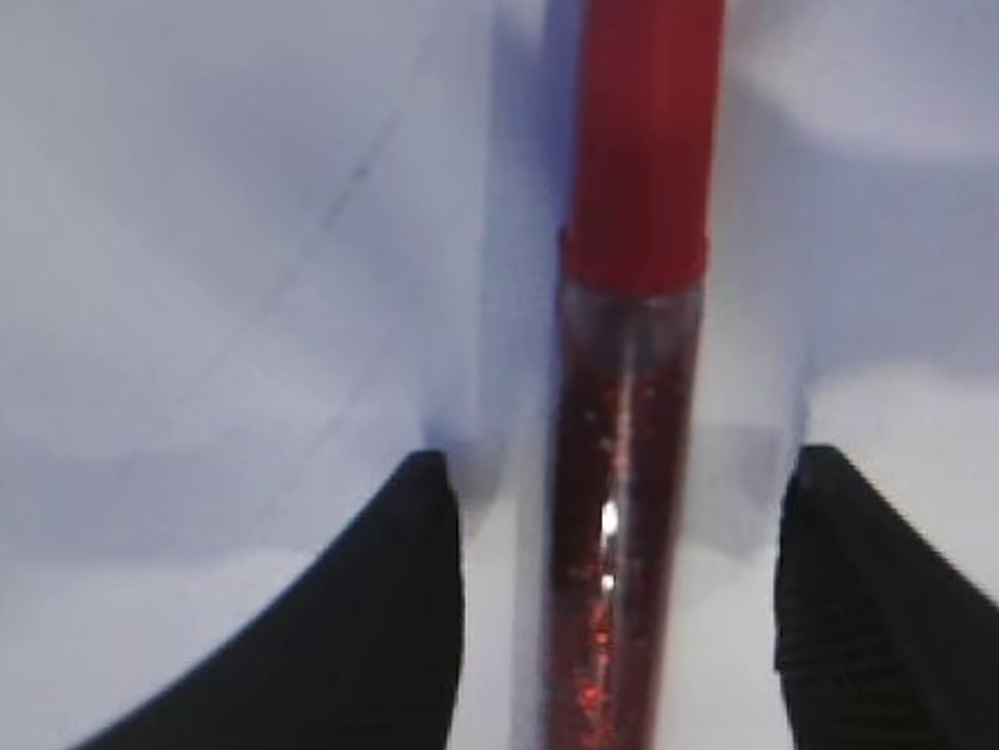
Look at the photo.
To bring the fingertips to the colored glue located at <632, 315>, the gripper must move 0.2 cm to the right, 2.5 cm up and 0.8 cm back.
